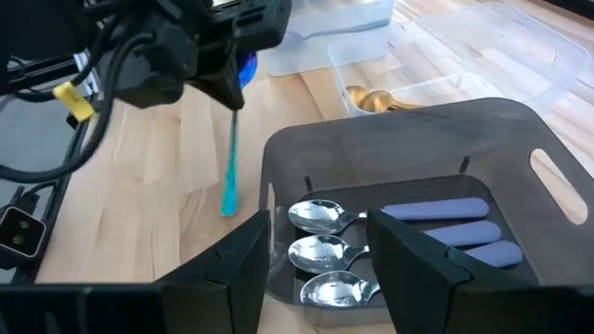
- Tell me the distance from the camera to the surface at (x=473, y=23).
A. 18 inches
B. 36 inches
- A
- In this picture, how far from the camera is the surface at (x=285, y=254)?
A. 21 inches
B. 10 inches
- B
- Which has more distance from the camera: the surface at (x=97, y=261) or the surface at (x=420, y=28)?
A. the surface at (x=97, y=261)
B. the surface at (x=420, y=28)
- B
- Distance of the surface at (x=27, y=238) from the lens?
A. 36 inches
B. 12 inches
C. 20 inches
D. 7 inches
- B
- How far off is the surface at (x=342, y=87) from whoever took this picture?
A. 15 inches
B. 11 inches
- A
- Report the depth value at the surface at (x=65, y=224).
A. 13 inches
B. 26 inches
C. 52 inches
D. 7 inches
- A
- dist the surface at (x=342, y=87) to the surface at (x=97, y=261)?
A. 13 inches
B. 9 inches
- A
